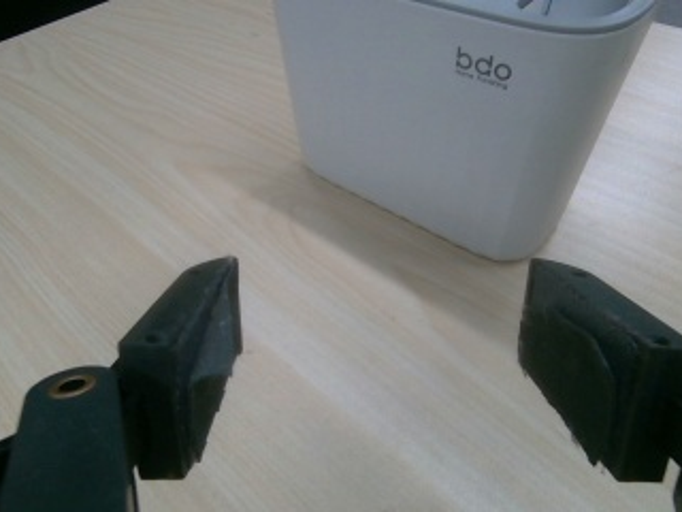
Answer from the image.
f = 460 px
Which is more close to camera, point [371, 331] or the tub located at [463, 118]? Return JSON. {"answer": "tub located at [463, 118]"}
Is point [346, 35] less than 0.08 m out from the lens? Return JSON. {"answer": false}
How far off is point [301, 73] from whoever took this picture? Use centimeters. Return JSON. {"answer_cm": 22}
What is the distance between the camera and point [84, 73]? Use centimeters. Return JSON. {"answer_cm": 36}
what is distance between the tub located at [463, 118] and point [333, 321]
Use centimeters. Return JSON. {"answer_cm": 10}
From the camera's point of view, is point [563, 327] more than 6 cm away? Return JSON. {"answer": true}
